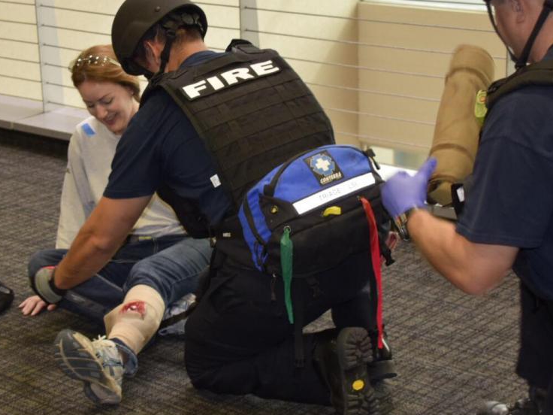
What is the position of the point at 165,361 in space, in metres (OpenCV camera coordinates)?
(-0.35, 0.48, 3.31)

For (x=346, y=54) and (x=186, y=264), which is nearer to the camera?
(x=186, y=264)

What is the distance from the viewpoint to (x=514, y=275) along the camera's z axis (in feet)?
12.5

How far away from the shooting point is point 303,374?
116 inches

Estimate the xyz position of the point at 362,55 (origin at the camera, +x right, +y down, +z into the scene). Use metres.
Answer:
(1.00, -1.77, 12.24)

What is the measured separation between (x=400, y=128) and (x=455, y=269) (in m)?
10.0

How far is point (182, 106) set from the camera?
2.77 metres

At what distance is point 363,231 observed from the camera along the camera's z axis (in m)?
2.68

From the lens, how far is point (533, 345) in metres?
2.60

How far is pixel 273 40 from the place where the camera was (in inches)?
441

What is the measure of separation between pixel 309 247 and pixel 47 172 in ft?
9.10

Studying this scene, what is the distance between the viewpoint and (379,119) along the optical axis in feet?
40.5

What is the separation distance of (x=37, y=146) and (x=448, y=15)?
6.65 metres

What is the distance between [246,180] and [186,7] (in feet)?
1.80

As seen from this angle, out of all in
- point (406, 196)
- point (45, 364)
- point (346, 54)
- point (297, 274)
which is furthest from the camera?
point (346, 54)

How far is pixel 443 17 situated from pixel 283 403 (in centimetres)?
869

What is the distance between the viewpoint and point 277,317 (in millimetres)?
2888

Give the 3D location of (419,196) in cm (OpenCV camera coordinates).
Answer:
(31, -2, 226)

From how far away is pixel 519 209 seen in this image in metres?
2.00

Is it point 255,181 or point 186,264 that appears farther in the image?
point 186,264

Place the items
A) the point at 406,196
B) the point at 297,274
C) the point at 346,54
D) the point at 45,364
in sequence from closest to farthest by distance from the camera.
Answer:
1. the point at 406,196
2. the point at 297,274
3. the point at 45,364
4. the point at 346,54

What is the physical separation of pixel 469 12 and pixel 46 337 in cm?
828
